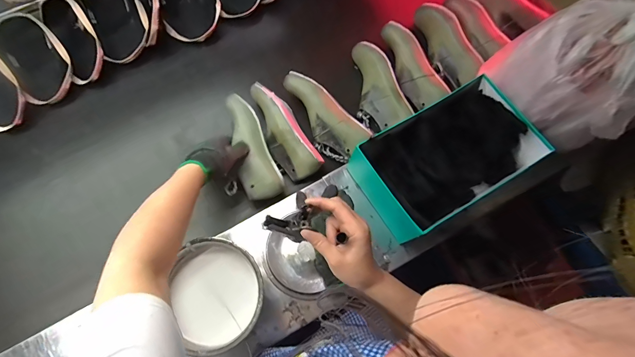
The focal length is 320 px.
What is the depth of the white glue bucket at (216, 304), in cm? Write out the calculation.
Endpoints: (213, 237), (213, 355)
True size ≈ 19.9 cm
Apparent size = 355 - 237 = 118 px
Distance = focal length · true size / apparent size = 320 · 19.9 / 118 = 54.0 cm
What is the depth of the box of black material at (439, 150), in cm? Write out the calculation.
Endpoints: (370, 204), (520, 112)
True size ≈ 33.9 cm
Apparent size = √((520 - 370)² + (204 - 112)²) = 176 px
Distance = focal length · true size / apparent size = 320 · 33.9 / 176 = 61.6 cm
